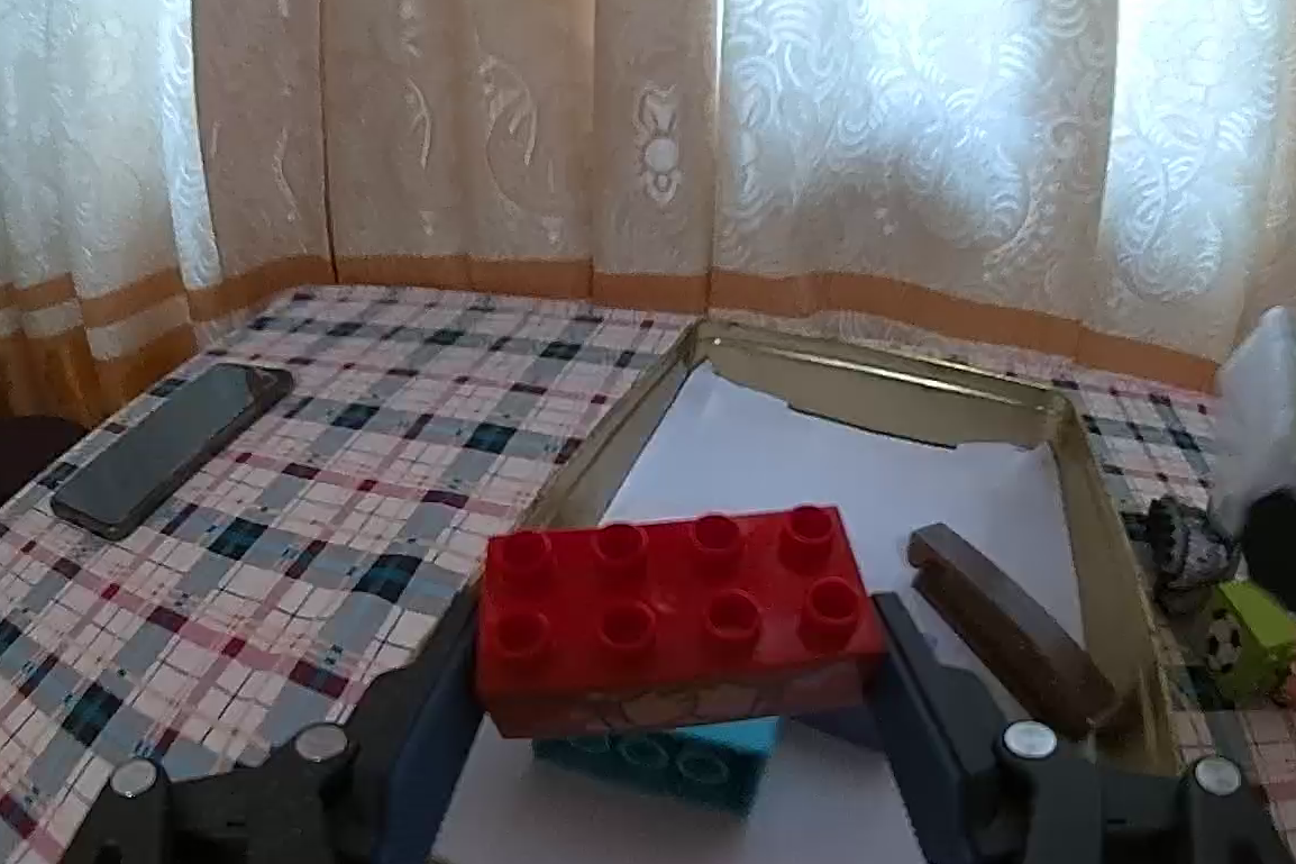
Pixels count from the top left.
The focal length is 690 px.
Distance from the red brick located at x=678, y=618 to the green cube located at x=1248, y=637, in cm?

I'd say 24.1 cm.

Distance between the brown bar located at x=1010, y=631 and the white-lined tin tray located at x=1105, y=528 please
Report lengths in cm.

My estimate is 6.3 cm.

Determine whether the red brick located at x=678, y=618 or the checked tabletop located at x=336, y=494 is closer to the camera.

Looks like the red brick.

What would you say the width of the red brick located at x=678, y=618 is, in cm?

3.3 cm wide.

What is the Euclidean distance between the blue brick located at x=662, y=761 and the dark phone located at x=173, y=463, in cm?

I'd say 28.9 cm.

